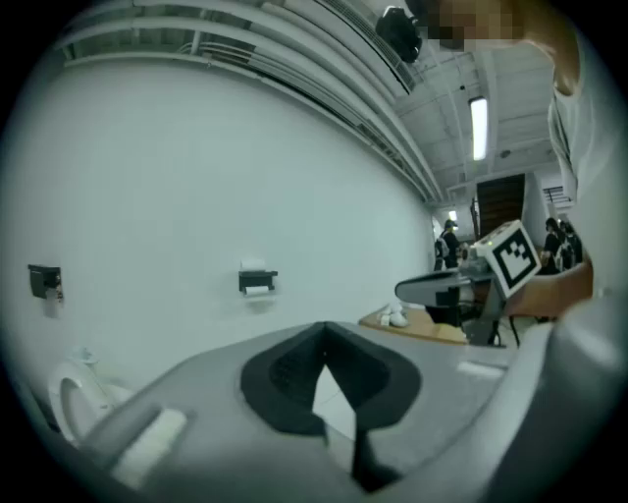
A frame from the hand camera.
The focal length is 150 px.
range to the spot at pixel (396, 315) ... 38.0 in
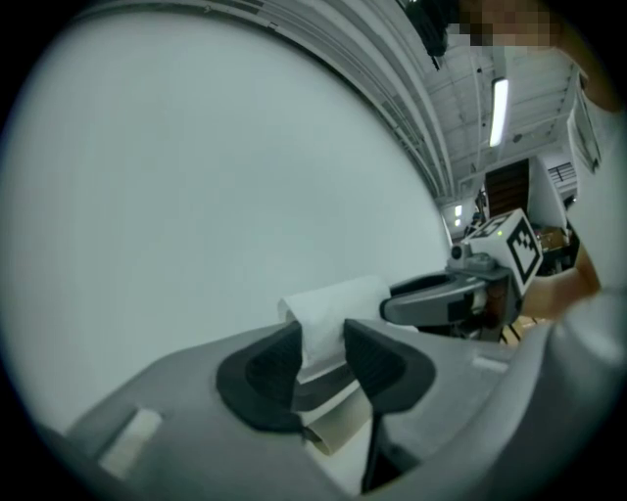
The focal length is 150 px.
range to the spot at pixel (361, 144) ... 18.4 in
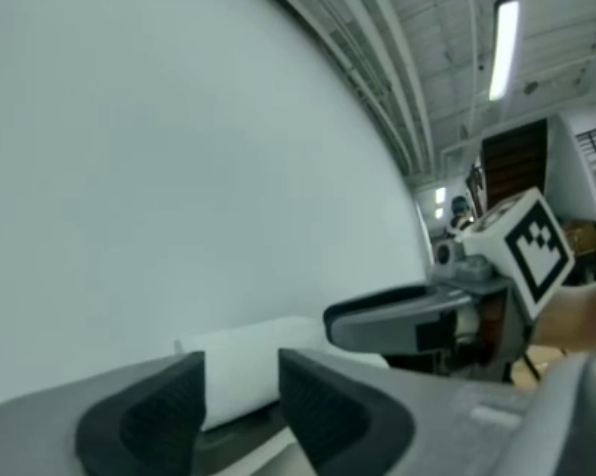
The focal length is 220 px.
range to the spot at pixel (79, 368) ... 2.9 in
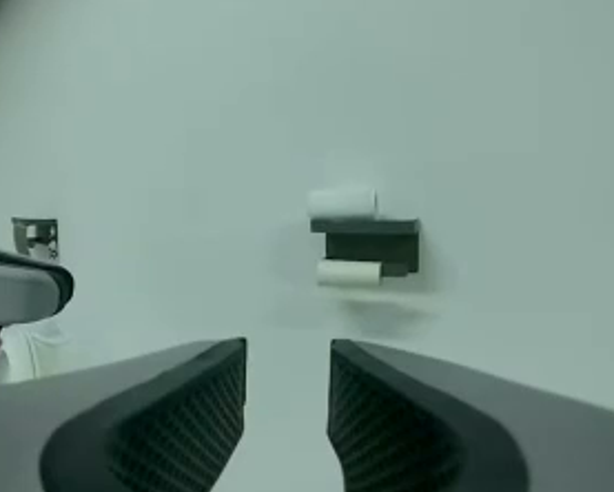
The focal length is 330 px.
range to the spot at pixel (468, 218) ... 19.4 in
